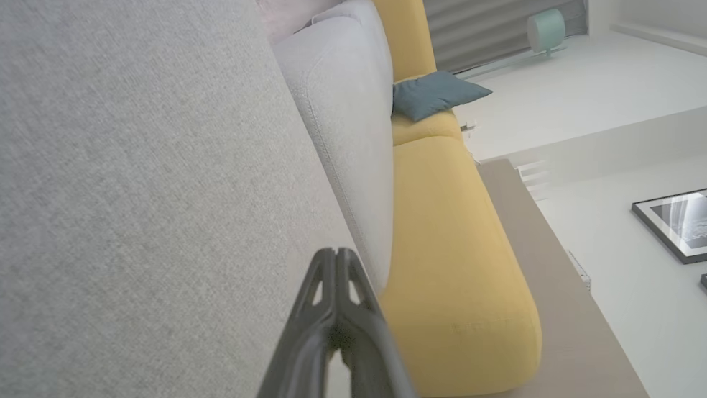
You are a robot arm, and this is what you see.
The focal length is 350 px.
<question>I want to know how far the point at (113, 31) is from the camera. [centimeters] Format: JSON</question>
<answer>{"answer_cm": 17.8}</answer>
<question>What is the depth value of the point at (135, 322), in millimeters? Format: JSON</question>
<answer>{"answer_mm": 148}</answer>
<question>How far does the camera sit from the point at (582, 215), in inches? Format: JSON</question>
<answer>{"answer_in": 70.4}</answer>
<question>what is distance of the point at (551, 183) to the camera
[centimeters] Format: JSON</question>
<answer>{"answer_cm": 204.0}</answer>
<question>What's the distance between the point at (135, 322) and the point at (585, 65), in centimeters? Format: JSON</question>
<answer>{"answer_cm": 336.9}</answer>
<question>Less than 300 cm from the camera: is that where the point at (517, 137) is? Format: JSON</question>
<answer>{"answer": true}</answer>
